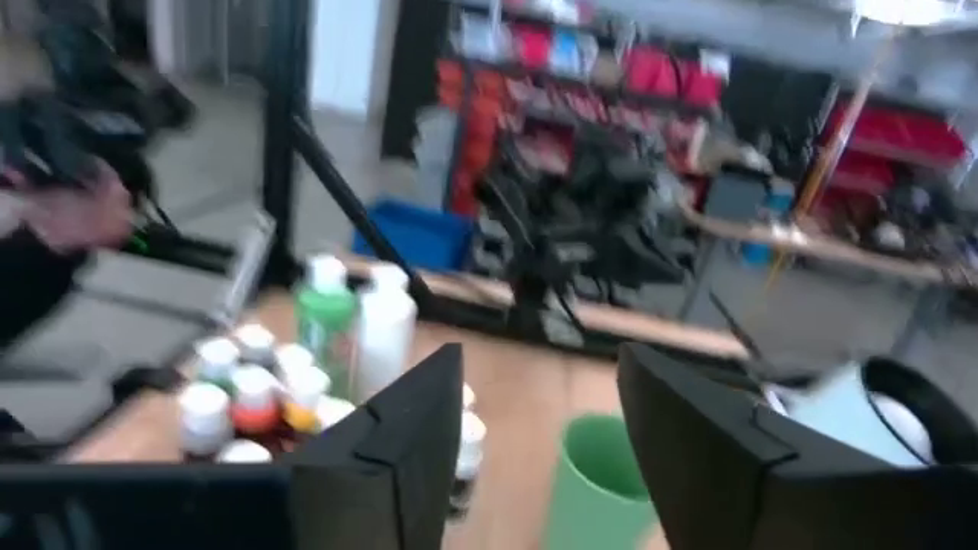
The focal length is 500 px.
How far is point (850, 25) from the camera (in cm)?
383.3
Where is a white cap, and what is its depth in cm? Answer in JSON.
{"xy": [255, 384], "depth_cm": 37.3}
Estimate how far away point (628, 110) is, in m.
2.044
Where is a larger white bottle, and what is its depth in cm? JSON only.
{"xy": [388, 307], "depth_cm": 44.1}
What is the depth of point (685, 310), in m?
2.613
